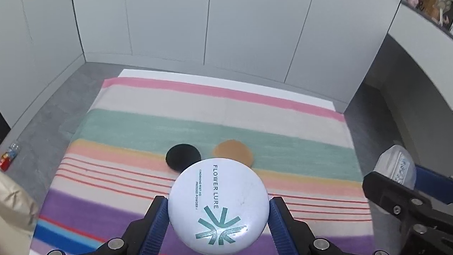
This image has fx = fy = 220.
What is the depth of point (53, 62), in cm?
100.4
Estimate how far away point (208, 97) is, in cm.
45.8
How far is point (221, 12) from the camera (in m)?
0.938
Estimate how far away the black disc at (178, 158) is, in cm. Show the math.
True span ≈ 5.3 cm
Endpoints: (168, 164), (196, 148)
Span in the image = √((196 - 168)² + (164 - 148)²) = 32 px
Distance from the camera = focal length · true span / span in the image = 220 · 5.3 / 32 = 36.4 cm
